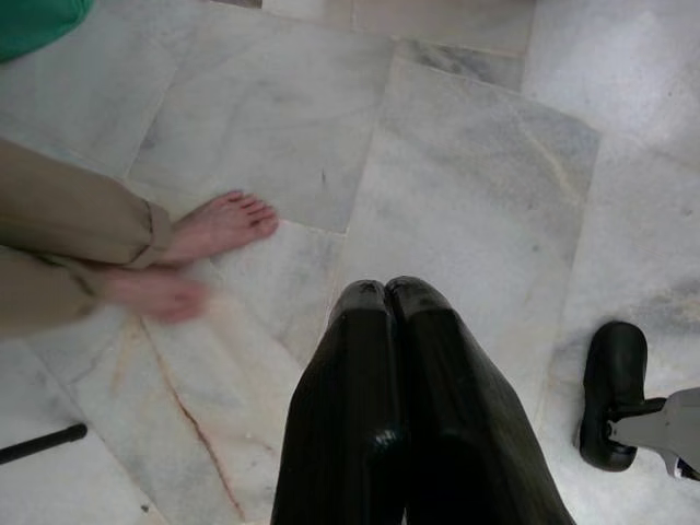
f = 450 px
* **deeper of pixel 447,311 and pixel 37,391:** Pixel 37,391
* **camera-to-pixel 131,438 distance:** 69.9 centimeters
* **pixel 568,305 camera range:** 62.7 centimeters
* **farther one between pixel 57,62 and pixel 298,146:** Pixel 57,62
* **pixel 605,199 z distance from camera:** 63.8 centimeters
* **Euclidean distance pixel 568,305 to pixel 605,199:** 16.4 centimeters
